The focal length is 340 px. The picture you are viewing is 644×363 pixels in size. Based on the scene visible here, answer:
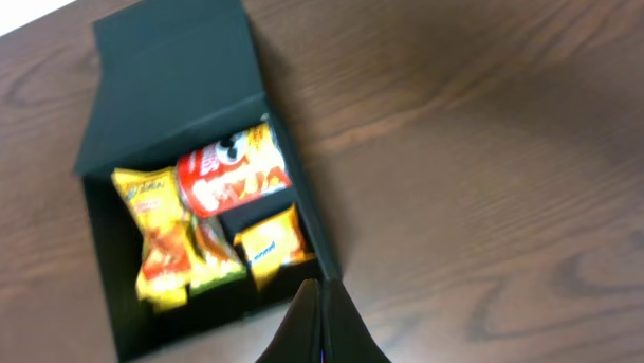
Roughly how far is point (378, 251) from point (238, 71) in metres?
0.23

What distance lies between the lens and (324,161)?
374mm

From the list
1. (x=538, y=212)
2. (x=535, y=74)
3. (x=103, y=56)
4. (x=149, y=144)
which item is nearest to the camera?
(x=149, y=144)

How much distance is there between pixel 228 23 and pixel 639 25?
0.44 m

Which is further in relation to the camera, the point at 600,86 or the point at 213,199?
the point at 600,86

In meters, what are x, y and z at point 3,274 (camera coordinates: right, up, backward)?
(-0.380, -0.111, -0.401)

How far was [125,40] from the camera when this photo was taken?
437 mm

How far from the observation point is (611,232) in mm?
323

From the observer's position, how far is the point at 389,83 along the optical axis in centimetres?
37.9

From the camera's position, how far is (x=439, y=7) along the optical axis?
0.39 metres

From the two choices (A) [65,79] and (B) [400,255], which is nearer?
(B) [400,255]

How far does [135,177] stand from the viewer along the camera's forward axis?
0.32 meters

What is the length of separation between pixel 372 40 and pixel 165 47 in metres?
0.26

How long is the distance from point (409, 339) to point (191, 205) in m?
0.24

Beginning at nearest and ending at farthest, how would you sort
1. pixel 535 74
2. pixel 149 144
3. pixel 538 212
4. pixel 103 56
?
pixel 149 144 < pixel 538 212 < pixel 535 74 < pixel 103 56

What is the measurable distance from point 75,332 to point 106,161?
210 millimetres

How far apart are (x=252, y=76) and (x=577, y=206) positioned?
0.34 meters

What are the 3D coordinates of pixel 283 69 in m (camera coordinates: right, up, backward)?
(-0.045, 0.131, -0.400)

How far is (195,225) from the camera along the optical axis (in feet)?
1.11

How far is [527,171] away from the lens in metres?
0.34

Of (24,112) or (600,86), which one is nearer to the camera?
(600,86)

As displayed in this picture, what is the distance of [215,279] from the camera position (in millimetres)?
338

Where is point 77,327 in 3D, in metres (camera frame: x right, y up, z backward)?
(-0.273, -0.163, -0.378)
